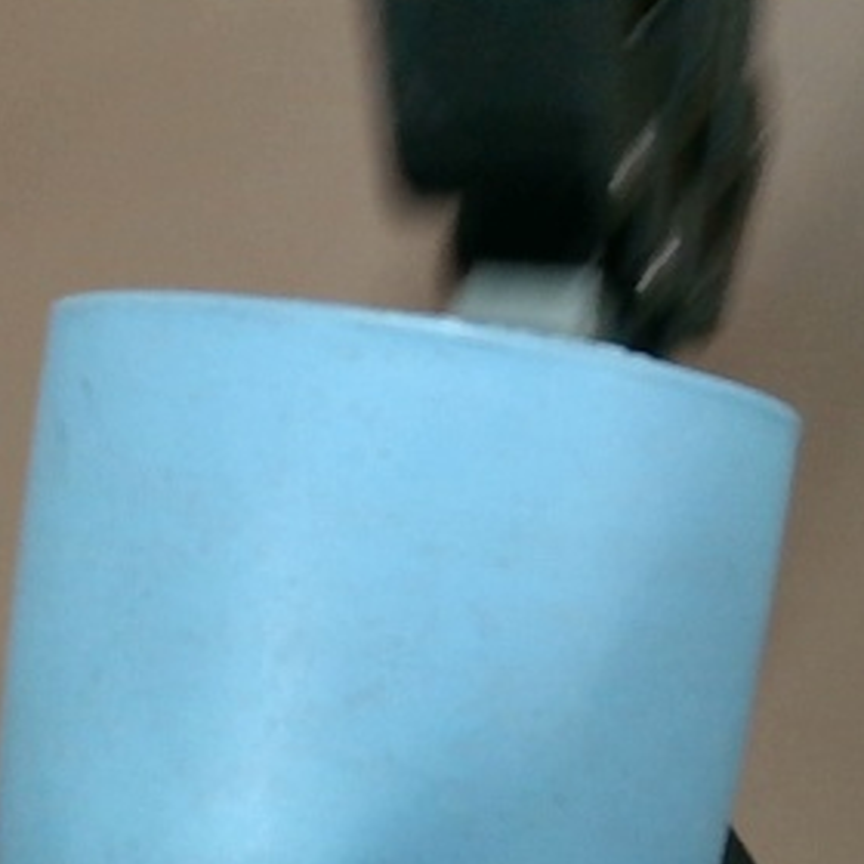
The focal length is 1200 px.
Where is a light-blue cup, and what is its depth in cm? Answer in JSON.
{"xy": [396, 597], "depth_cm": 9.9}
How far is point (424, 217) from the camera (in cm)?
54.0
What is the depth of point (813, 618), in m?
0.50
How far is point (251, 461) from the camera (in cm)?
10.0
